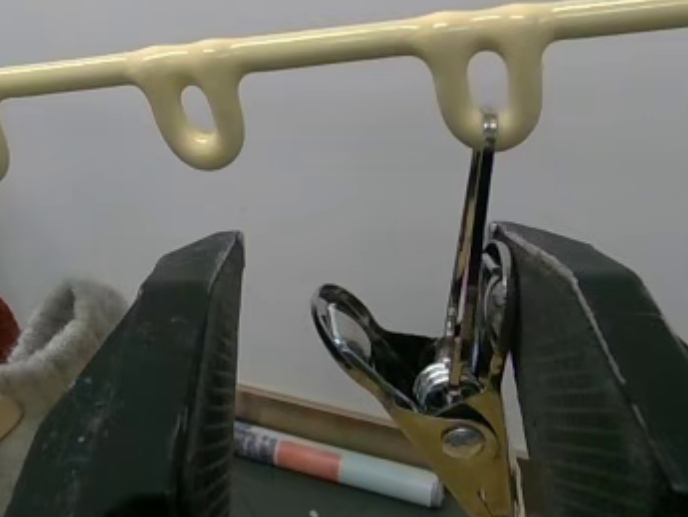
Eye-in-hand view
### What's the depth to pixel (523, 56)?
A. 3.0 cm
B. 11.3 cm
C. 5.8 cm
B

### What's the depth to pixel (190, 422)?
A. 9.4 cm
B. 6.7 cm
B

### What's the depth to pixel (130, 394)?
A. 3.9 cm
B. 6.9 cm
B

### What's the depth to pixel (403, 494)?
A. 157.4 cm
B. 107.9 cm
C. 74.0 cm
B

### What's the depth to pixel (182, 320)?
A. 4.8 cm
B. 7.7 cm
B

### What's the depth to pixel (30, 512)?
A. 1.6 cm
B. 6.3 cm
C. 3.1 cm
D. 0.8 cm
B

